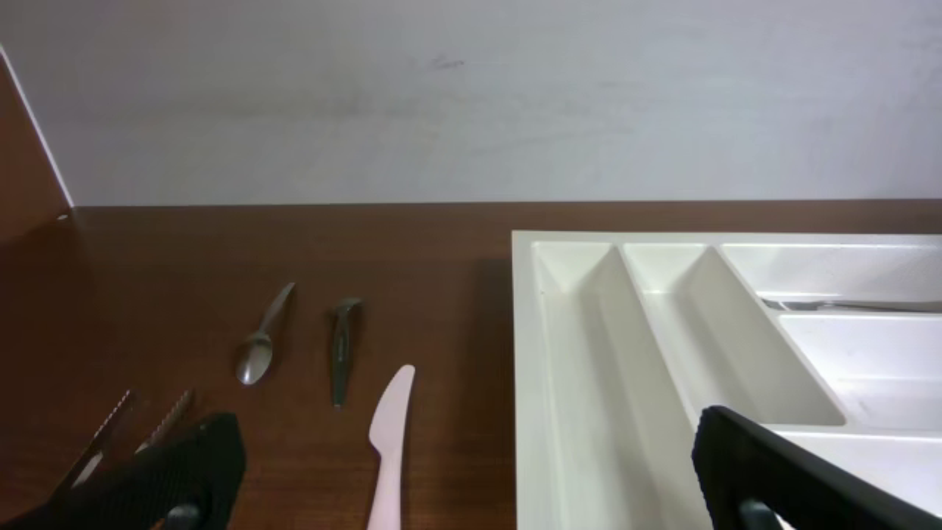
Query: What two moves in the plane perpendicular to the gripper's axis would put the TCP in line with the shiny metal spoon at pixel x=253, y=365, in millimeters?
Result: 161 millimeters to the left, 149 millimeters down.
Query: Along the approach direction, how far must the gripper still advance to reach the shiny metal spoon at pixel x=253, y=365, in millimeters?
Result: ~212 millimeters.
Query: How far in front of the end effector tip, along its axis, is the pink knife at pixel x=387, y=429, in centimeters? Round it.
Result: ~16 centimeters.
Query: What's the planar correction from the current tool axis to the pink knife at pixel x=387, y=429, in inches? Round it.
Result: 2 inches to the left, 6 inches down.
